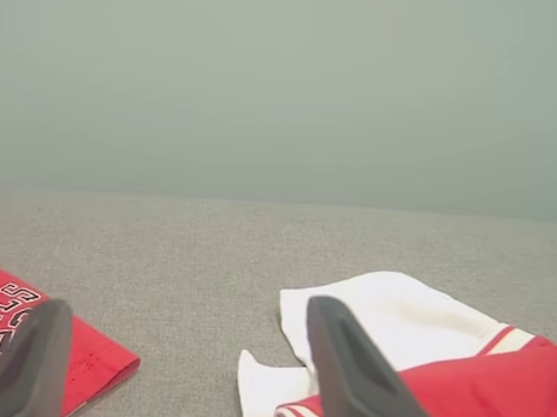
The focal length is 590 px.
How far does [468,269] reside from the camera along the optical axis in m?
0.456

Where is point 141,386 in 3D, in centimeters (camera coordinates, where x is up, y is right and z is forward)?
(-9.5, -7.3, 30.3)

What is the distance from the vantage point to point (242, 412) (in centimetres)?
29.7

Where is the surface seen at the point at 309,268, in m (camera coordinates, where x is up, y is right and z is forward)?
(-0.044, 0.022, 0.430)

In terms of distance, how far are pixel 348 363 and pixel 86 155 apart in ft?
2.628

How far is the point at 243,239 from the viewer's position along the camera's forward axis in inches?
18.11

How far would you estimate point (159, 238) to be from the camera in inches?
17.86

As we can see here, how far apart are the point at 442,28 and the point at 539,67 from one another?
0.140 m

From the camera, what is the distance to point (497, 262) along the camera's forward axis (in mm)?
474

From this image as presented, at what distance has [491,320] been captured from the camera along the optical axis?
365 millimetres

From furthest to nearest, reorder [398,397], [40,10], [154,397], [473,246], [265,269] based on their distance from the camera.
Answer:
[40,10] > [473,246] > [265,269] > [154,397] > [398,397]

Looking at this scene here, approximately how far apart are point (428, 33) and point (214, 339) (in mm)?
572

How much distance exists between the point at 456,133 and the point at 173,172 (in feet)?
1.279

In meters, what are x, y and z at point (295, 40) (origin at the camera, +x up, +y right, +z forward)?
(0.209, 0.018, 0.778)

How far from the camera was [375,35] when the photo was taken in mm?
783

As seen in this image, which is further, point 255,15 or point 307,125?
point 307,125

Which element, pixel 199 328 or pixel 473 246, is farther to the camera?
pixel 473 246

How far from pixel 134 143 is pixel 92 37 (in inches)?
5.86

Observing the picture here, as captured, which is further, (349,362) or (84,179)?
(84,179)

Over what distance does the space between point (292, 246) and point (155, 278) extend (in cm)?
11.5

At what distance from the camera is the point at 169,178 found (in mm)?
853

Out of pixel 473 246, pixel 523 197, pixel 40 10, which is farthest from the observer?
pixel 523 197

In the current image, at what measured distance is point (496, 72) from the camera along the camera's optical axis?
0.814m
